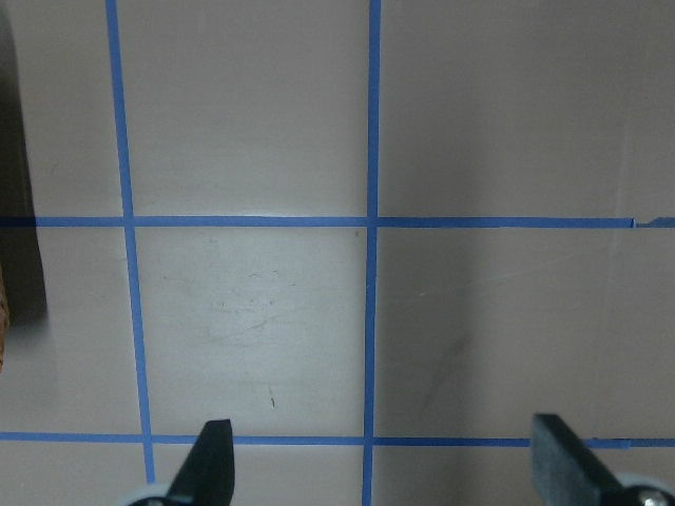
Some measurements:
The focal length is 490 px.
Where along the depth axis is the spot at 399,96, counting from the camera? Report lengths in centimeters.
about 45.2 centimeters
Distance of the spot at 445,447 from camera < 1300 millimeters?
yep
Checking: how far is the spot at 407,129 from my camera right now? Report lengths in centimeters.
about 45.8 centimeters
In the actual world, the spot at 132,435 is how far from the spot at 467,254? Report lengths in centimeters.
about 40.6 centimeters
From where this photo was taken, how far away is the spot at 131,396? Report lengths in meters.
about 0.519 meters
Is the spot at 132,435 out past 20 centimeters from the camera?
yep
